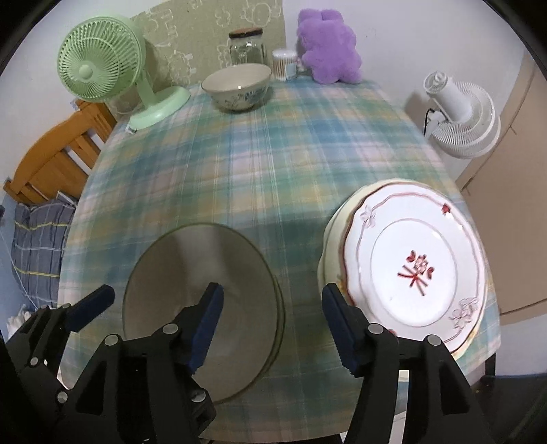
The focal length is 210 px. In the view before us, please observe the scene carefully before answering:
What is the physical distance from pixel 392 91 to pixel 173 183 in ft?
2.375

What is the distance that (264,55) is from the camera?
1.087ft

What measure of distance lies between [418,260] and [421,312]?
0.055 meters

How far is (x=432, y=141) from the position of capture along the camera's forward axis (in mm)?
513

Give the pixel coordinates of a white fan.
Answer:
(462, 113)

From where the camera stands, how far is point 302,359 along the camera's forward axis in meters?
0.175

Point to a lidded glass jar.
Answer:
(247, 46)

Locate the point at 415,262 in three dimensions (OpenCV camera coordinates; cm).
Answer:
(14.7, 3.0, 17.8)

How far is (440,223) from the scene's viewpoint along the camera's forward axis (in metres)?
0.181

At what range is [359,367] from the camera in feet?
0.201

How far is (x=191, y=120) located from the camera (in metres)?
0.354

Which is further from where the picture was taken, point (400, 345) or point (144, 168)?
point (144, 168)

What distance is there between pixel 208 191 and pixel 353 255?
199 mm

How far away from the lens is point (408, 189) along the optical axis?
0.186m

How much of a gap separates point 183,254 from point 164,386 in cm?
12.1

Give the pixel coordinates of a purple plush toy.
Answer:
(328,46)

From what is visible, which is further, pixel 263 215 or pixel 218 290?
pixel 263 215

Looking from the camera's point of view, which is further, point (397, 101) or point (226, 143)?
point (397, 101)

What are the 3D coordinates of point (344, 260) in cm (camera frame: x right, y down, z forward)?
(5.8, 2.1, 16.2)

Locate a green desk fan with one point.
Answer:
(103, 68)

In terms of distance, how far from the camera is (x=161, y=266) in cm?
15.3
